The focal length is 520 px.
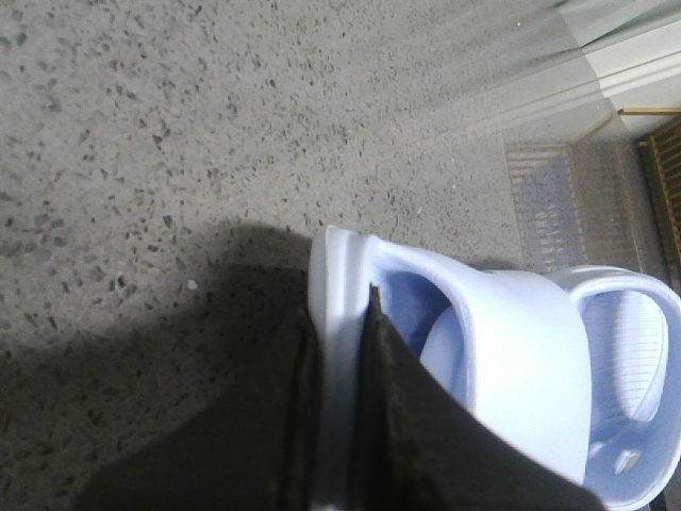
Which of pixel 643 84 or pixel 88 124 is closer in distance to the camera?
pixel 88 124

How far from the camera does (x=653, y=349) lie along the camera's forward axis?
304 millimetres

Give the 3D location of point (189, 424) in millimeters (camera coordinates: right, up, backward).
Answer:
(-20, -26, -71)

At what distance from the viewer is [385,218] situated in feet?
0.765

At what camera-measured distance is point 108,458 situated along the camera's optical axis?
11.4cm

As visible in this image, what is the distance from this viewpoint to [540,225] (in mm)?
447

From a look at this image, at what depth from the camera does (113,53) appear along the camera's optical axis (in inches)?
5.35

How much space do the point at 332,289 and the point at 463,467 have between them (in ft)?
0.210

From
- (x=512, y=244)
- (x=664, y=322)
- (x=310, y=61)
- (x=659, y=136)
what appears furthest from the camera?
(x=659, y=136)

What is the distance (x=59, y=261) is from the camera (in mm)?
114

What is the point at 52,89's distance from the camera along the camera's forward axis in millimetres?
121

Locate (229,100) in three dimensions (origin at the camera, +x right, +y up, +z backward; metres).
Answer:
(-0.036, 0.042, -0.167)

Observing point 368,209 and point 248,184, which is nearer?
point 248,184

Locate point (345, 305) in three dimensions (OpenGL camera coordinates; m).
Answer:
(0.001, -0.017, -0.122)

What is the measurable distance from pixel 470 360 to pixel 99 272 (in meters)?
0.106

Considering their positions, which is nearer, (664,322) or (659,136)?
(664,322)

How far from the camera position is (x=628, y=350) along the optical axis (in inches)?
11.91

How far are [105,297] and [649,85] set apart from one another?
1.234 m

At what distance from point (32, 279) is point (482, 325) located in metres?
0.121

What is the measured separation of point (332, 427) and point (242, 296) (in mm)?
55

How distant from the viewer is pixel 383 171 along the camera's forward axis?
24.1 centimetres

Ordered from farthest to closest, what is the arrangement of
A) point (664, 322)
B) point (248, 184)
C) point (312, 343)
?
1. point (664, 322)
2. point (248, 184)
3. point (312, 343)

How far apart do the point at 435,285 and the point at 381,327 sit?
0.058 metres
